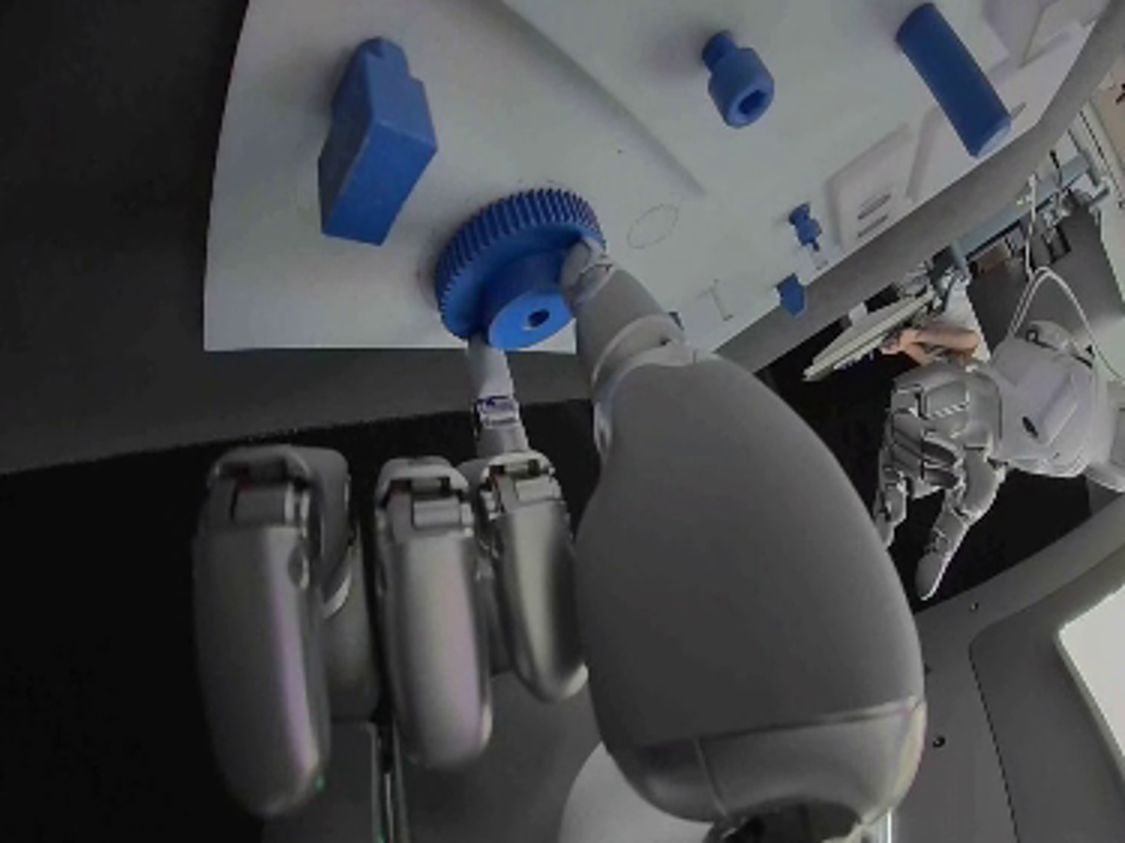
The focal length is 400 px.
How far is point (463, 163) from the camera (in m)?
0.09
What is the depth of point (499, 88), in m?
0.08
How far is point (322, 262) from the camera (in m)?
0.09
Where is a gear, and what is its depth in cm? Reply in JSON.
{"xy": [523, 268], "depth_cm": 11.7}
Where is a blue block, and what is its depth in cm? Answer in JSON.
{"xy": [376, 136], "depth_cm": 4.9}
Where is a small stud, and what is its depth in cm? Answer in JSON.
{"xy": [739, 76], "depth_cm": 6.8}
